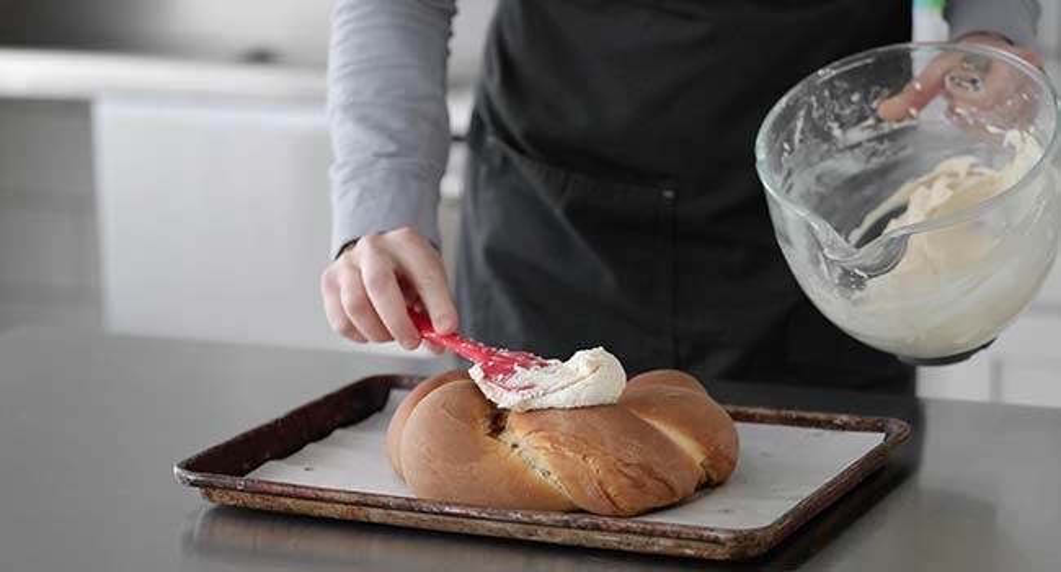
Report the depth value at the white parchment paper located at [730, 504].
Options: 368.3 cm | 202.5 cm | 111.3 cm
202.5 cm
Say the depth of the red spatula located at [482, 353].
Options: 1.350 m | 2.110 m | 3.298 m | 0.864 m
2.110 m
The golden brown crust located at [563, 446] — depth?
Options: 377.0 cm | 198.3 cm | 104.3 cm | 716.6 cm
198.3 cm
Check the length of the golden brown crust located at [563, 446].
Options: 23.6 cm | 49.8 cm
23.6 cm
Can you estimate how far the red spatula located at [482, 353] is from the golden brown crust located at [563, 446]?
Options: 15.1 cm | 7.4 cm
15.1 cm
